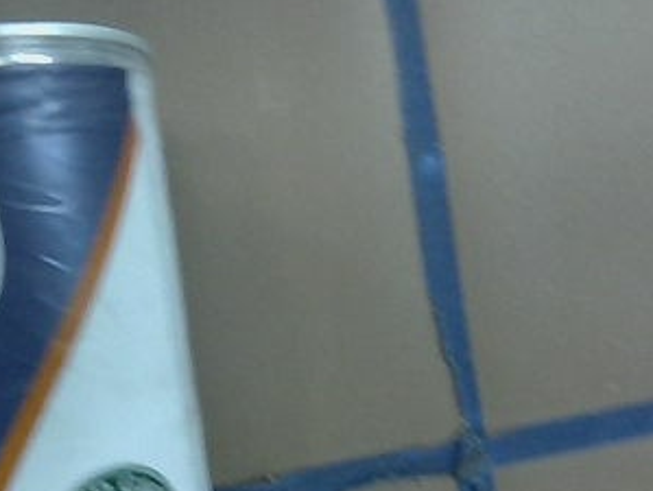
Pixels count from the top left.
Q: How far is point (x=289, y=339) from where the picture was taken? In inches, please.
A: 10.0 inches
Q: How far does the camera sit from point (x=512, y=156)? In inches, please.
A: 10.8 inches
Q: Point (x=555, y=223) and point (x=444, y=212): distance? In inches, please.
A: 1.2 inches
Q: Estimate how far point (x=274, y=398) lies from point (x=333, y=459) in the physical scene. In inches, please.
A: 0.9 inches
Q: Compute the depth of point (x=247, y=121) in camera coordinates. In inches, please.
A: 10.0 inches
Q: Let me know the depth of point (x=274, y=398). In inches, please.
A: 9.9 inches
Q: How far do you reckon point (x=289, y=339) is from point (x=512, y=156)? In inches, please.
A: 3.0 inches
